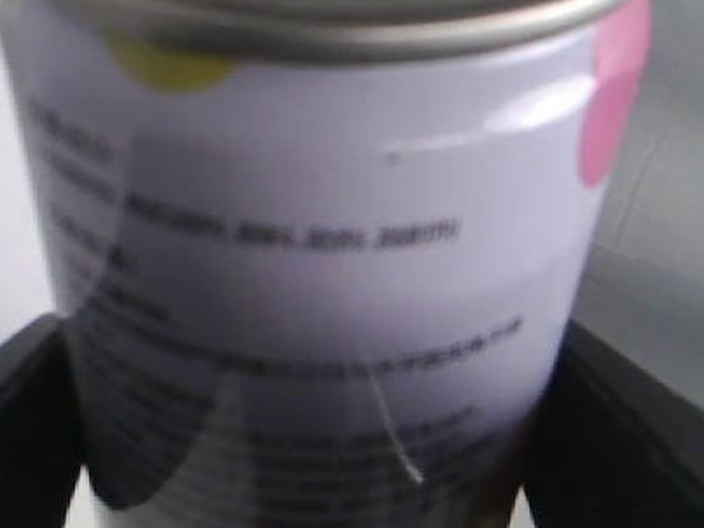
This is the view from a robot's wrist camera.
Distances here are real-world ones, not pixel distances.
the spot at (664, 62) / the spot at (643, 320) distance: 0.28 m
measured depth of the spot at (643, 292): 0.89 m
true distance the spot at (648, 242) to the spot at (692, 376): 0.16 m
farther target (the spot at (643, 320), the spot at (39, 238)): The spot at (643, 320)
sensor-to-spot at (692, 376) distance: 0.92 m
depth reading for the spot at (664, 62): 0.74 m
